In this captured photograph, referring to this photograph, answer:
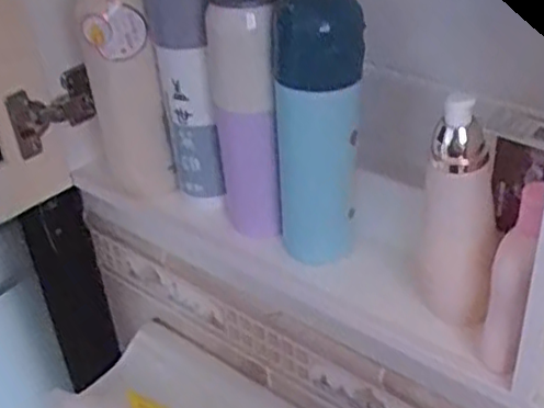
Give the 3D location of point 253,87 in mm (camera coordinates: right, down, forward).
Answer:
(-12, -79, 508)

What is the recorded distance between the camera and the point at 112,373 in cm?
90.2

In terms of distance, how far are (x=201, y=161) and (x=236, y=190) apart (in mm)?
41

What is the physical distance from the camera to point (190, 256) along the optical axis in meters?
0.772

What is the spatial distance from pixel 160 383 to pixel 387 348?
353mm

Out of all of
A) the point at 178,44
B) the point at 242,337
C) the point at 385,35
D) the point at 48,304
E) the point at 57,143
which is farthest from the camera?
the point at 48,304

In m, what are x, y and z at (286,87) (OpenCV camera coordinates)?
(0.010, -0.077, 0.490)

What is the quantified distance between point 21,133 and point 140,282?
0.336 metres

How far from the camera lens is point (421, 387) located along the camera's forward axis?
67.1cm

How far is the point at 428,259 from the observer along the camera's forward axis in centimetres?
48.3

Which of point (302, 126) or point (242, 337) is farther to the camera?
point (242, 337)

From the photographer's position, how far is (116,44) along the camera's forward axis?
0.523 m

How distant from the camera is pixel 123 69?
1.780 feet

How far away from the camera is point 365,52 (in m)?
0.477

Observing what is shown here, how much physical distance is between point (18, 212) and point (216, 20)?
0.957 feet

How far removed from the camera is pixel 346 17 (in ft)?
1.541

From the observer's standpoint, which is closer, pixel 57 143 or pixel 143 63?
pixel 143 63

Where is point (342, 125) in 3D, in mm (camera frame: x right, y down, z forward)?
(47, -52, 500)

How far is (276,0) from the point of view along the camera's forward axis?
49.0 centimetres

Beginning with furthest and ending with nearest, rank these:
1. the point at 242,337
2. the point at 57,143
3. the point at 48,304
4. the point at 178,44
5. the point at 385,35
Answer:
the point at 48,304 → the point at 242,337 → the point at 57,143 → the point at 178,44 → the point at 385,35

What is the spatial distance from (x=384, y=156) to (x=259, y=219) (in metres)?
0.110

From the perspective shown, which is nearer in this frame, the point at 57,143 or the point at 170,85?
the point at 170,85

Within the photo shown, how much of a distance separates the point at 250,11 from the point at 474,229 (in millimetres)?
198
